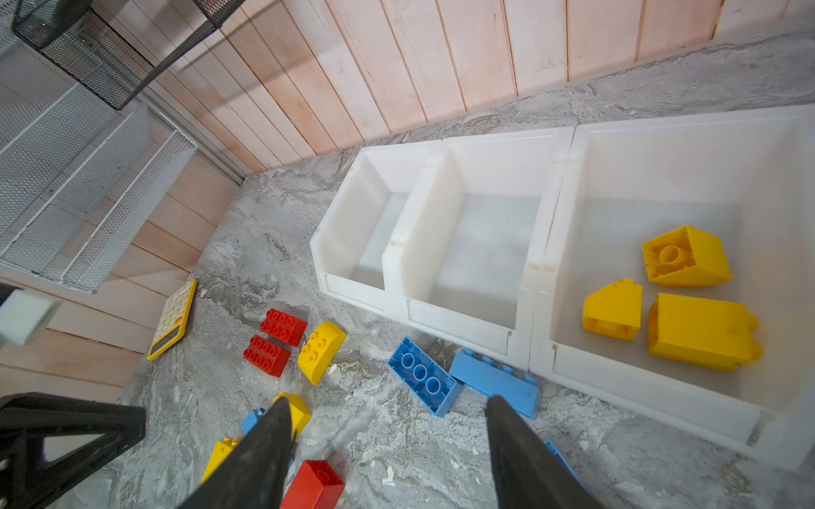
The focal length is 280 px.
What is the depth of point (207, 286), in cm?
56.7
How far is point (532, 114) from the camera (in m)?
0.367
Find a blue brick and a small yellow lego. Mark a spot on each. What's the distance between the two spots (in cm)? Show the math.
Blue brick: at (428, 380), depth ≈ 24.8 cm
Small yellow lego: at (318, 352), depth ≈ 32.7 cm
Offset across the image ≈ 11.5 cm
Depth offset = 32.7 - 24.8 = 7.9 cm
Straight-line distance = √(offset across the image² + depth offset²) = √(11.5² + 7.9²) = 14.0 cm
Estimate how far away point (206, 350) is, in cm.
46.7
